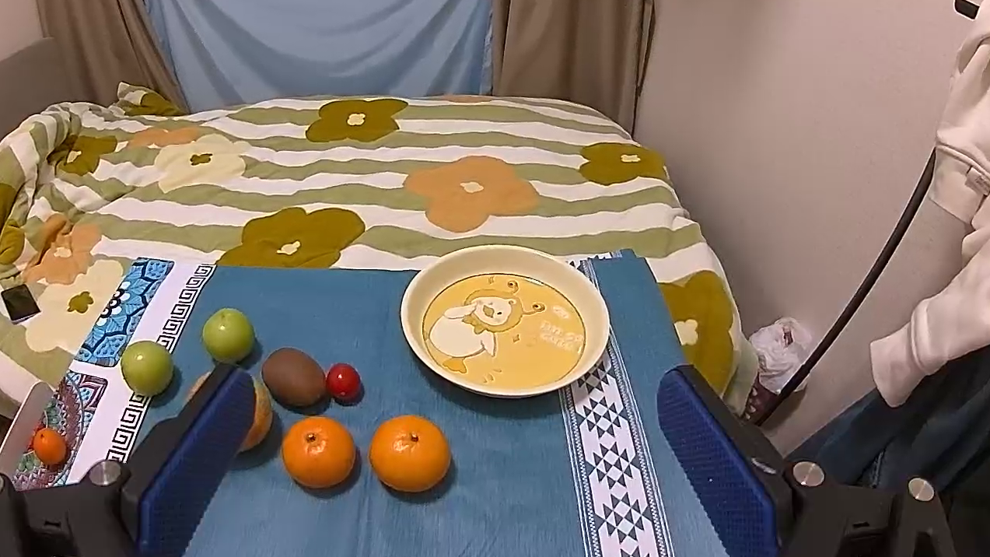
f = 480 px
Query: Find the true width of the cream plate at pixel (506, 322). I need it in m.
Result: It's about 0.200m across.
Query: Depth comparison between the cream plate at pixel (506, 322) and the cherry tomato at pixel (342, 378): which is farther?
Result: The cream plate is further away.
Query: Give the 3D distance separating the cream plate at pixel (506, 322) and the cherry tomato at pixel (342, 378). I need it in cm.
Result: Around 17.4cm, point to point.
